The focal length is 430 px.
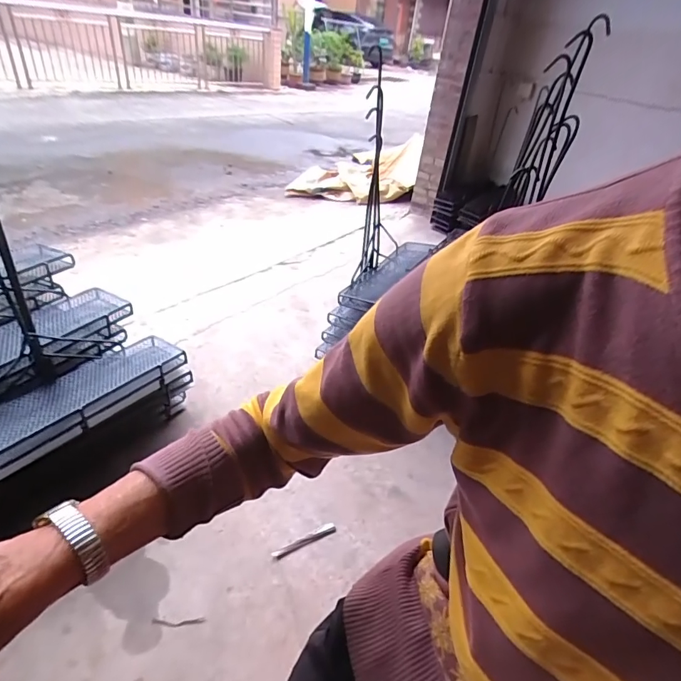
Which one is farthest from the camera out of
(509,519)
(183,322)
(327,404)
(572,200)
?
(183,322)

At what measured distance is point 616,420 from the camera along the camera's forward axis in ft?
0.58

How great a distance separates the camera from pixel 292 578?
1018 mm

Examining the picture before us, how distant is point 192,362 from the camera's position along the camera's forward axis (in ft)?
5.38

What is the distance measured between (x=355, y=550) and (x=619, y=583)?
1008mm

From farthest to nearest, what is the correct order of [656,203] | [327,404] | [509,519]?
[327,404] → [509,519] → [656,203]

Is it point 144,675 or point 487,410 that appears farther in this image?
point 144,675

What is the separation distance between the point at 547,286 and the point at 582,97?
251.6 centimetres

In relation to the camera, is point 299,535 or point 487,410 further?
point 299,535

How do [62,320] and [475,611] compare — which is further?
[62,320]

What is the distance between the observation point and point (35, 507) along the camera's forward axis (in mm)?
1114

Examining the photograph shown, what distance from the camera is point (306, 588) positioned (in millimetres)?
1004

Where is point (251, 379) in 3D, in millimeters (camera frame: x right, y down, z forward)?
(-328, 145, 1608)

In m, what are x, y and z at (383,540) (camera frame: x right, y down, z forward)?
(0.112, 0.521, 1.129)

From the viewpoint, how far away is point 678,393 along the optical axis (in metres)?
0.15

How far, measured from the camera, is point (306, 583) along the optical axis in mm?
1011

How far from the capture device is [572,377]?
0.638ft

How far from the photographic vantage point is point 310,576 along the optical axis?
3.353 feet

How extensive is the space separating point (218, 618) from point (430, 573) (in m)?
0.77

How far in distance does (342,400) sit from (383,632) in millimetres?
217

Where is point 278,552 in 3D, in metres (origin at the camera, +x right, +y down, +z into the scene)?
(-0.152, 0.518, 1.061)

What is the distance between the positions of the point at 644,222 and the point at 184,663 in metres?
1.06

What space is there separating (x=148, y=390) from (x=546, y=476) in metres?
1.16
